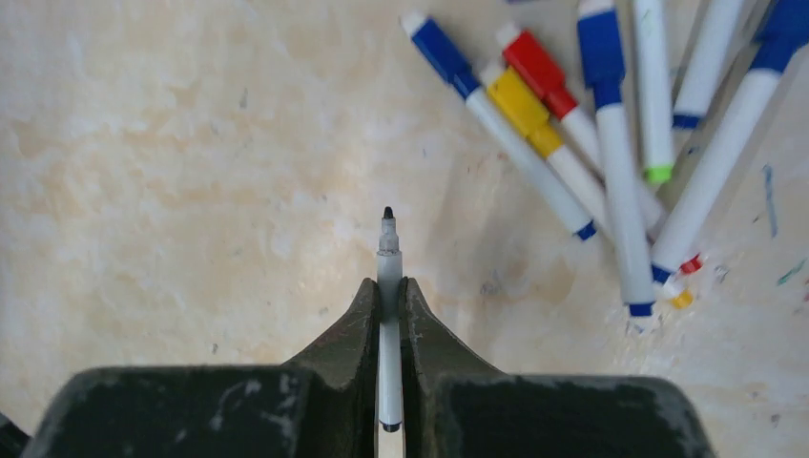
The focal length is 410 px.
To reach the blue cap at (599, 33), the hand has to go right.
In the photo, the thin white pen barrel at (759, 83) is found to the right of the gripper.
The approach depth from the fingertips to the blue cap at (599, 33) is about 6 centimetres.
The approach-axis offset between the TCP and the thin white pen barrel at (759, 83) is 4 centimetres.
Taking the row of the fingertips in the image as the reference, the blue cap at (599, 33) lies above it.
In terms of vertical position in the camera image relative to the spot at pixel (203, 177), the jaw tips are further down.
